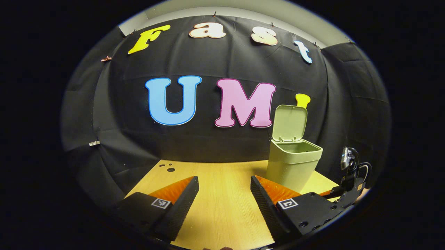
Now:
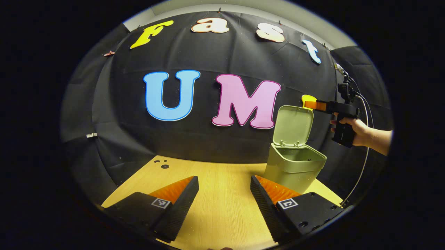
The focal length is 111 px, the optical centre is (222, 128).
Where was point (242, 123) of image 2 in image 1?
[242, 123]
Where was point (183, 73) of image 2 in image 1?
[185, 79]
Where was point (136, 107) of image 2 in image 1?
[139, 113]
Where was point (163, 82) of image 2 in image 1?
[166, 88]
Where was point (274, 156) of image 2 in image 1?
[274, 150]
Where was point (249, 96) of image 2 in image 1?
[248, 98]
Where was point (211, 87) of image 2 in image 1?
[212, 91]
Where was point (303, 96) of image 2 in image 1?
[297, 95]
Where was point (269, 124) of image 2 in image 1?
[268, 122]
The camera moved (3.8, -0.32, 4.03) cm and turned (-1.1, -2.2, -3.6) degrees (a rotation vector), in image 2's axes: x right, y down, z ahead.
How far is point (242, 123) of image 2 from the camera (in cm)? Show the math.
Same point in image 1: (242, 123)
Lens distortion: small
Corrected for the turn = (242, 123) rotated by (1.1, 2.2, 3.6) degrees = (247, 122)
Disparity in x = 247 - 242 = 5 px, too small to triangulate
Depth ~ 60.3 cm
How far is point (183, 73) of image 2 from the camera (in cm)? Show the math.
Same point in image 1: (185, 79)
Lens distortion: too large to triangulate
Depth ~ 48.7 cm
